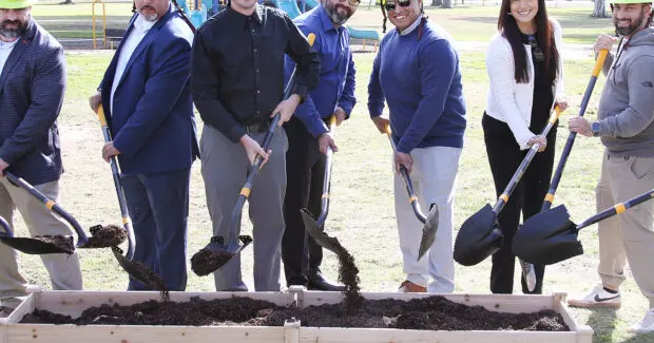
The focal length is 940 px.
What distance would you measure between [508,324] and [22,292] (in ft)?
9.21

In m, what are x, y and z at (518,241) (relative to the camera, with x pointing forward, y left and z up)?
(4.90, -0.99, -0.36)

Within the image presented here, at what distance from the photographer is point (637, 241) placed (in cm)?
533

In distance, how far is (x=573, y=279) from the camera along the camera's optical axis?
21.2 feet

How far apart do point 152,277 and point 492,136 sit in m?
2.13

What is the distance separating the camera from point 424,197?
5694 mm

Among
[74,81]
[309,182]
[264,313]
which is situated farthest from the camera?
[74,81]

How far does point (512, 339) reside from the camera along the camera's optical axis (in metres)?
4.42

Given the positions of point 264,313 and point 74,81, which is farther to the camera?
point 74,81

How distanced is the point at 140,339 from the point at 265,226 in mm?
1224

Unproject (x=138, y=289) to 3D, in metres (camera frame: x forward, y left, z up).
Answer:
(5.48, 1.09, -0.69)

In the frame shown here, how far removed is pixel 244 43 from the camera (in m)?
5.08

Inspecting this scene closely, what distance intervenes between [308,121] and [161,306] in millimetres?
1457

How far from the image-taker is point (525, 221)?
206 inches

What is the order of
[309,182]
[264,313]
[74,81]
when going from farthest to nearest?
1. [74,81]
2. [309,182]
3. [264,313]

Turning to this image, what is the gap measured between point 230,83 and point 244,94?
3.8 inches

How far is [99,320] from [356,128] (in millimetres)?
8250

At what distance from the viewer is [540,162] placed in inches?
216

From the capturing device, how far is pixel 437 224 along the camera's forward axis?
5247 mm

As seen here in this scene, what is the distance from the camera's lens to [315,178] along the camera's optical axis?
6.25 metres

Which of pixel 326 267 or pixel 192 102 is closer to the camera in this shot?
pixel 192 102

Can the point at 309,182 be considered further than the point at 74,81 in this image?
No

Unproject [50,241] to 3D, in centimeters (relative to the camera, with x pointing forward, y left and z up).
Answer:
(489, 144, -36)
